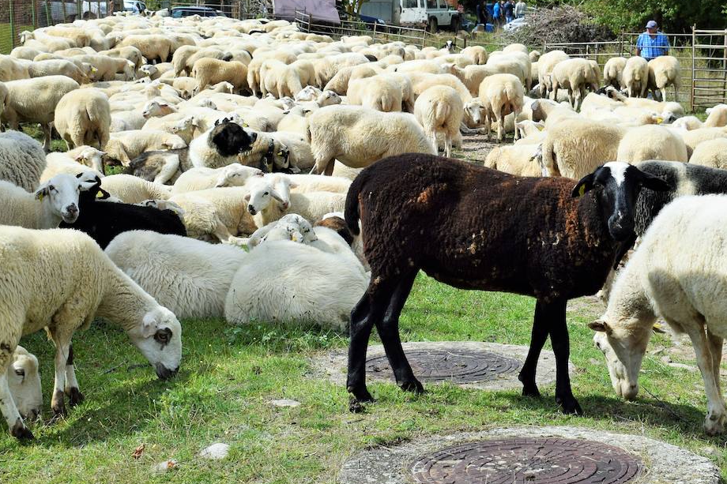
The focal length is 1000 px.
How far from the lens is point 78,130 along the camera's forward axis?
14.9 m

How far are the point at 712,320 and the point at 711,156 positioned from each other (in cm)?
611

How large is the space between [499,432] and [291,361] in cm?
203

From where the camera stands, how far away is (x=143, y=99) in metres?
18.8

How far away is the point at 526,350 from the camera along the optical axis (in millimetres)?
7450

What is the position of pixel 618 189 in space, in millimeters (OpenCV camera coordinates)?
(1425, -291, 5528)

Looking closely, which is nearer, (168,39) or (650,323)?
(650,323)

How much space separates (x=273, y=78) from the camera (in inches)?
888

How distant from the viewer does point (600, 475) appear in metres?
4.65

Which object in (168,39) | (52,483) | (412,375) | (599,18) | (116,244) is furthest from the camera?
(599,18)

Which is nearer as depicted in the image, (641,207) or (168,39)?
(641,207)

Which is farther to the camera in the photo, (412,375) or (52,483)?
(412,375)

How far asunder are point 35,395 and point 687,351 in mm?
4961

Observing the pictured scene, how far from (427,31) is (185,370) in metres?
44.8

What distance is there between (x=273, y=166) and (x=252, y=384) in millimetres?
7999

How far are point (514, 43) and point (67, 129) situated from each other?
78.9 feet

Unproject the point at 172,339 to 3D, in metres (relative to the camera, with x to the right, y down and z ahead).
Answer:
(-1.29, 0.66, 6.91)

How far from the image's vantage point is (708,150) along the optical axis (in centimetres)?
1118

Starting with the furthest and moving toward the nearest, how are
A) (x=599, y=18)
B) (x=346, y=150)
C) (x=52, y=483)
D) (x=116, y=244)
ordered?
(x=599, y=18) → (x=346, y=150) → (x=116, y=244) → (x=52, y=483)

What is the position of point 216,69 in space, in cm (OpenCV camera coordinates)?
(-349, -409, 2387)

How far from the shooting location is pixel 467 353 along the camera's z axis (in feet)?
23.9

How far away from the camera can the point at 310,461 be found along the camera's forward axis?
16.5 ft

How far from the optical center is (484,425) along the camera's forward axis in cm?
551
